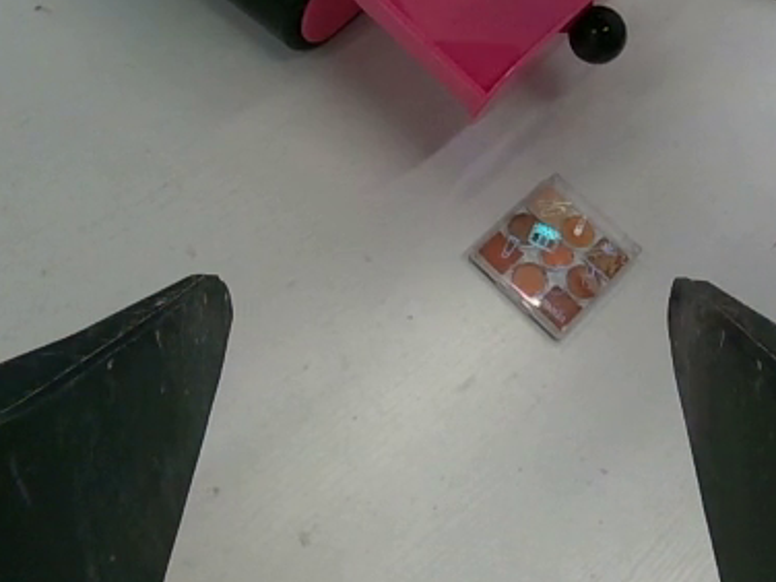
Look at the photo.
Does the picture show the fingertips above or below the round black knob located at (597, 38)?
below
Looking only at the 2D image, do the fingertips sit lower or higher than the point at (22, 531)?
higher
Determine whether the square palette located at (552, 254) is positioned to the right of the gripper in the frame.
yep
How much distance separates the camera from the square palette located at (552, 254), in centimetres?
43.6 centimetres
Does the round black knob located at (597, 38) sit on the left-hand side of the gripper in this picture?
nope
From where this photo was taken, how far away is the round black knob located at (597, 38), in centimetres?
41.8 centimetres
